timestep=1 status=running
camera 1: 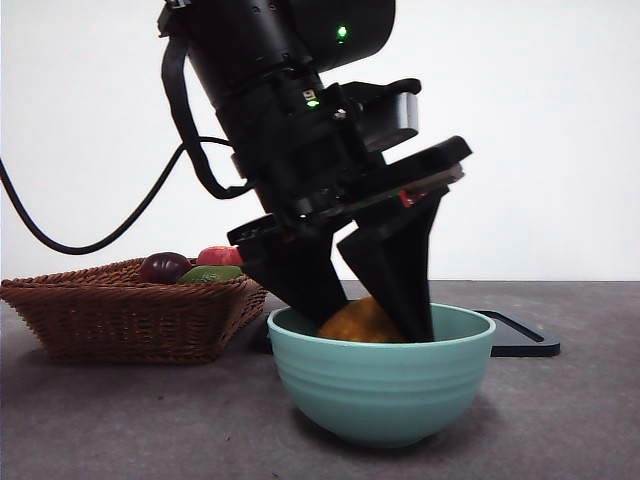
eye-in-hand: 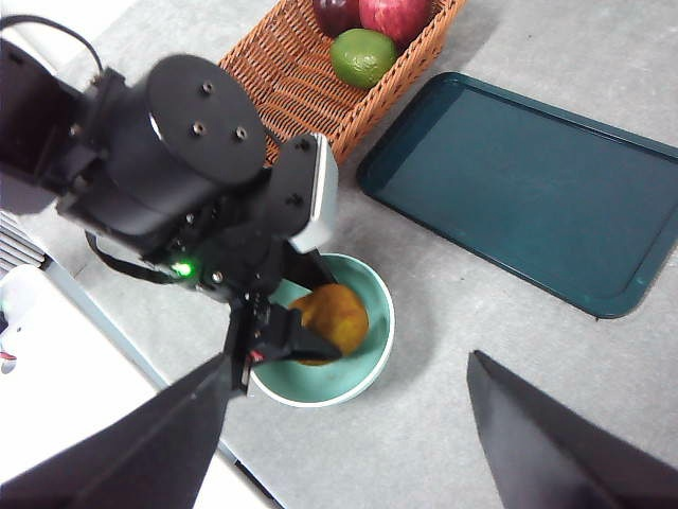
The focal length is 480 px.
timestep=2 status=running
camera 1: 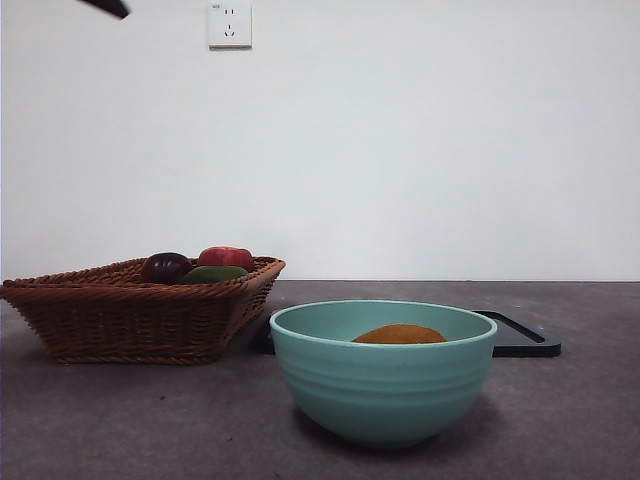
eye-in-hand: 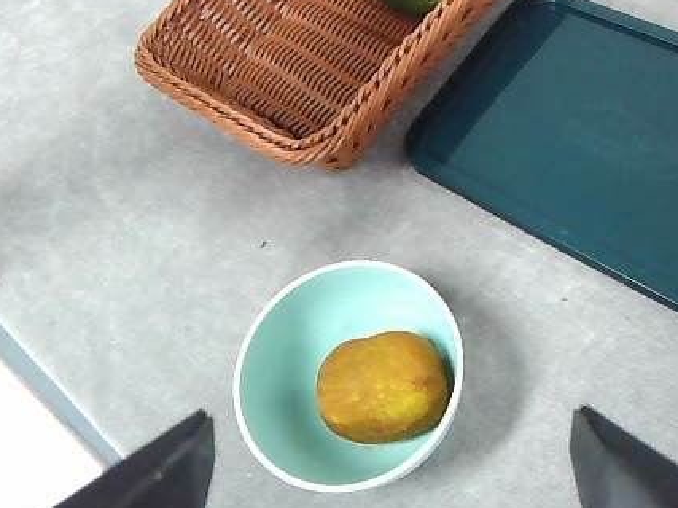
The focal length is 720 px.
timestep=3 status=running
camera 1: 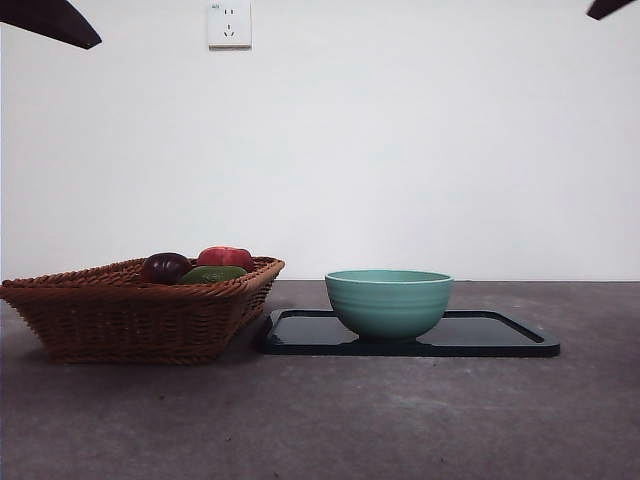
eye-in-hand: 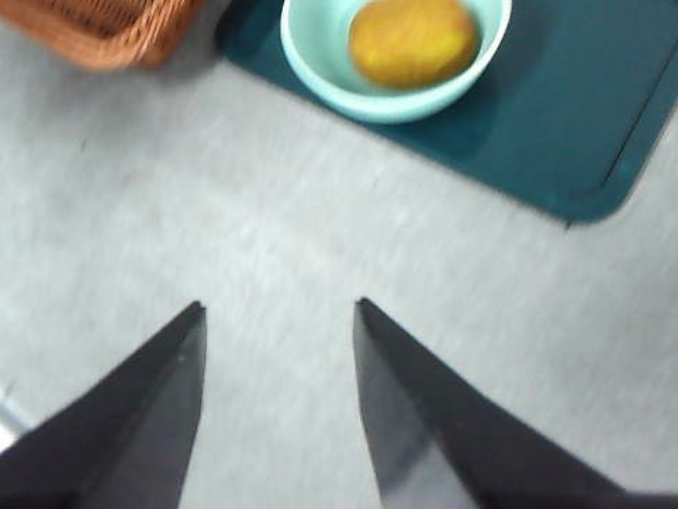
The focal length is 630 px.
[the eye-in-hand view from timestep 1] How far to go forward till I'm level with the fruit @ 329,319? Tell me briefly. Roughly 19.9 cm.
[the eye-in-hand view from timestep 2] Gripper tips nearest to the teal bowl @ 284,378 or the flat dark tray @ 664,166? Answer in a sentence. My pick is the teal bowl.
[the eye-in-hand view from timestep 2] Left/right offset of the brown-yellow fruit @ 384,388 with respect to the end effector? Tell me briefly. Estimate: 0.3 cm to the left.
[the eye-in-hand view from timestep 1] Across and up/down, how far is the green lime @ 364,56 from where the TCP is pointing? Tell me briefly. 1.7 cm to the right and 8.1 cm up.
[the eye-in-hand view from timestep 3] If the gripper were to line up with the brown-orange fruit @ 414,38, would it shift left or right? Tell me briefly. Right, I think.
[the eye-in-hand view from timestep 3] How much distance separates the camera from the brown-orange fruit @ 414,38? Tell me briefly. Close to 34.6 cm.
